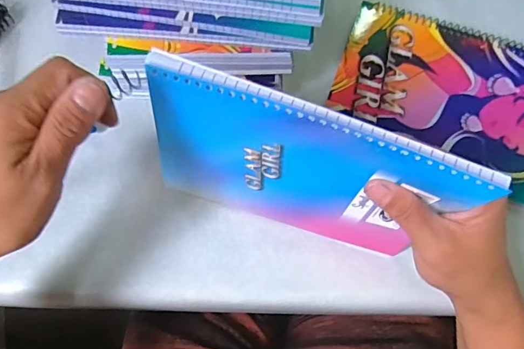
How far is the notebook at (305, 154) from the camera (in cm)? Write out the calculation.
Endpoints: (144, 67), (509, 194)
Real size ~ 26.1 cm
Size in the image = sqrt((509 - 144)**2 + (194 - 67)**2) = 386 px
Focal length ~ 430 px
Distance = focal length * real size / size in the image = 430 * 26.1 / 386 = 29.1 cm
